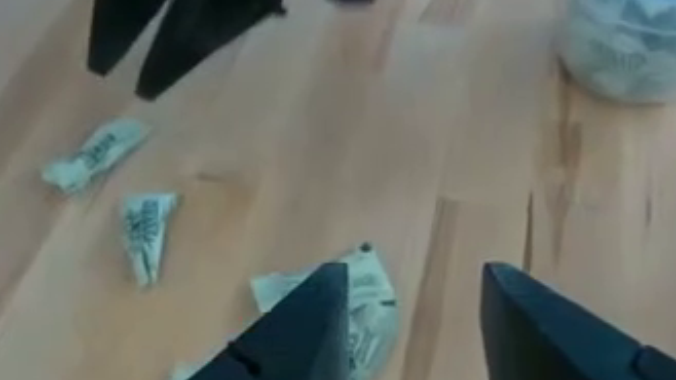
Range to the spot at x=179, y=212 (inches)? Number only.
12.9
which is nearer, the spot at x=438, y=87 or the spot at x=13, y=288
spot at x=13, y=288
Which is the far one, the spot at x=487, y=93 or the spot at x=414, y=339?
spot at x=487, y=93
What's the depth of the spot at x=527, y=247 in this frame (inches)? Number only.
12.0
How far does the camera sit from the spot at x=405, y=181 (inches)? Number only.
13.0
